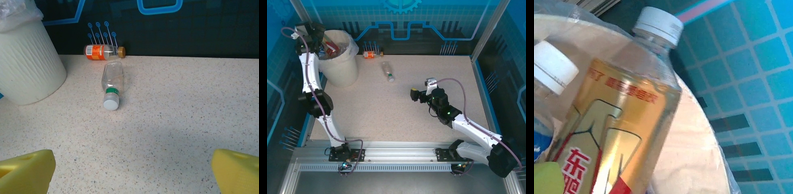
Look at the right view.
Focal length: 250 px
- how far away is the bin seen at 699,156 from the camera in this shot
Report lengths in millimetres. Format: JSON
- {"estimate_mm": 240}
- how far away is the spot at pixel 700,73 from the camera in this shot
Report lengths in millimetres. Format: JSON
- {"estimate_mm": 314}
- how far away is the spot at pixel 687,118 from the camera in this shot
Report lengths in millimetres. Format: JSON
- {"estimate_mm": 231}
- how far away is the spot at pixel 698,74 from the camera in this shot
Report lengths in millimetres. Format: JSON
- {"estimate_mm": 316}
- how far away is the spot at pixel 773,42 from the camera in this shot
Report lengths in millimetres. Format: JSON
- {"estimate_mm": 251}
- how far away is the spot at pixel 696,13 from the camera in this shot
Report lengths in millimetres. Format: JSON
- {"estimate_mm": 280}
